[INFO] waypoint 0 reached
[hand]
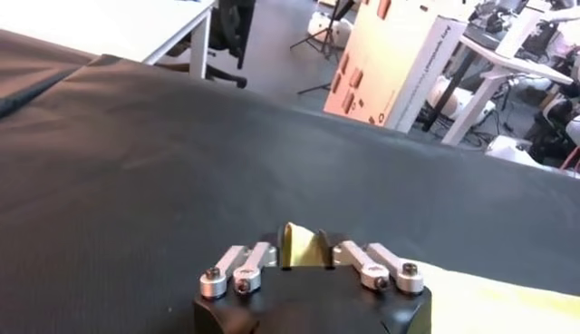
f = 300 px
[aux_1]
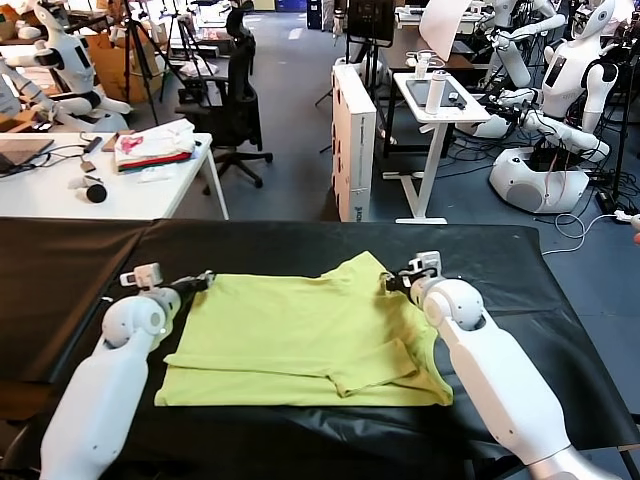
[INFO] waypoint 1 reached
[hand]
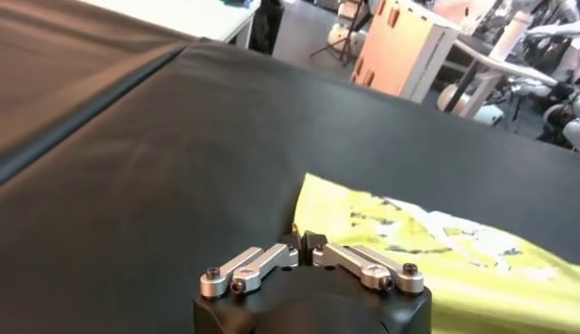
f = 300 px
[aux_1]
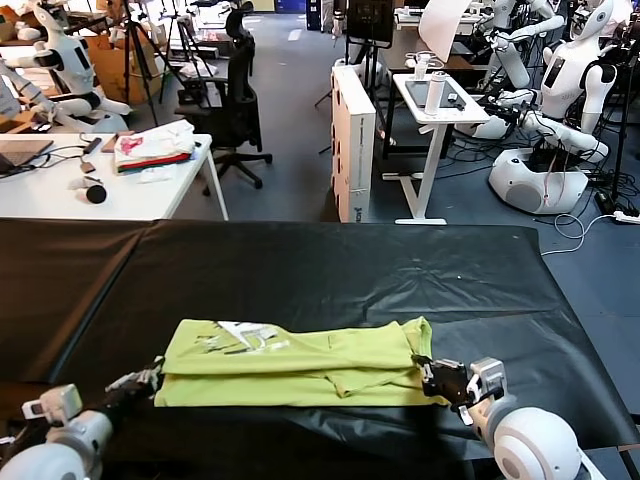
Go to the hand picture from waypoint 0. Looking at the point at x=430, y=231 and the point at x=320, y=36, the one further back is the point at x=320, y=36.
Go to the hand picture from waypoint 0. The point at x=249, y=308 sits 5.5 in from the camera.
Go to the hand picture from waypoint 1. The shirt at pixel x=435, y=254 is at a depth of 10.9 in.
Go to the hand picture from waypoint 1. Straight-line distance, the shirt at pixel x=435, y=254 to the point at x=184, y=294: 8.7 in.
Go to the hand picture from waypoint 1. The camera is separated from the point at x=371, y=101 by 22.3 in.
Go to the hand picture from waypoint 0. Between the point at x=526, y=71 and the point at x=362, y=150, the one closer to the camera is the point at x=362, y=150.
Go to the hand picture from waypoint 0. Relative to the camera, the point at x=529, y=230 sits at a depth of 12.6 in.
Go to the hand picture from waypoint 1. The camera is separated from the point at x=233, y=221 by 10.5 in.
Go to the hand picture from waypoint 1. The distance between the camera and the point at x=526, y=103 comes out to 153.6 in.
